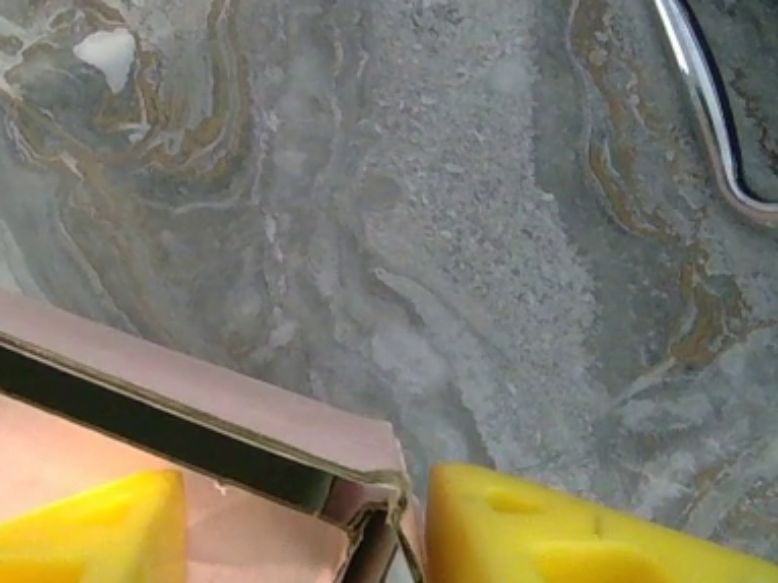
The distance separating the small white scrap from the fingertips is 193 mm.
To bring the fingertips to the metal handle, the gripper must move 117 mm to the right, 10 mm up and 160 mm forward.
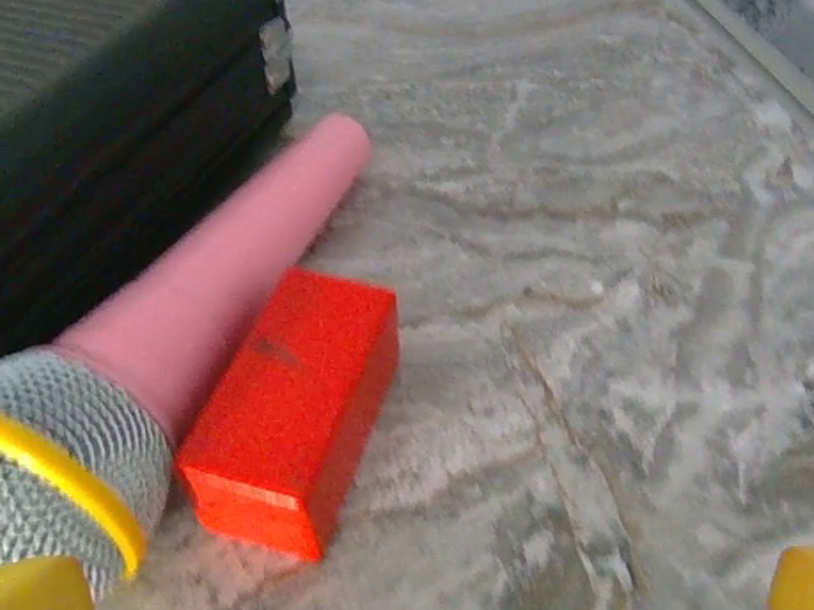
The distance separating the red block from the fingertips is 63 mm.
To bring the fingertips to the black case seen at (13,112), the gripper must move 94 mm to the left, 49 mm up and 92 mm forward.
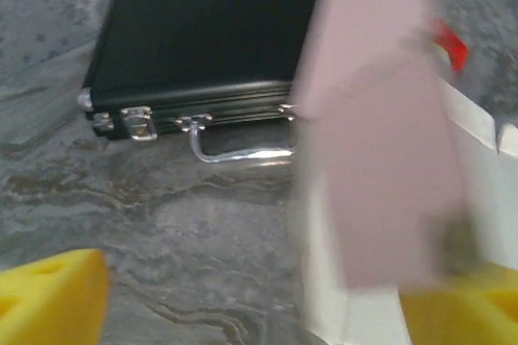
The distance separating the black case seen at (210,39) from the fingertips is 330 mm.
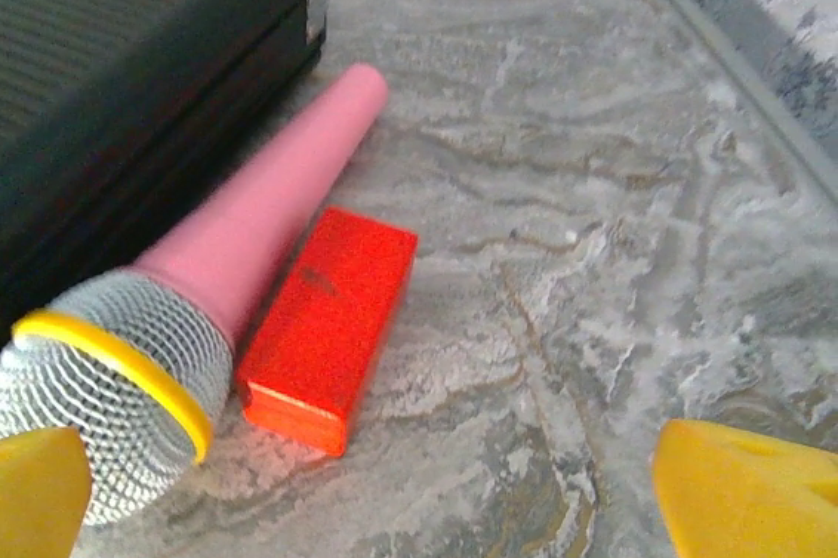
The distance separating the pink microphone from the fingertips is 84 mm.
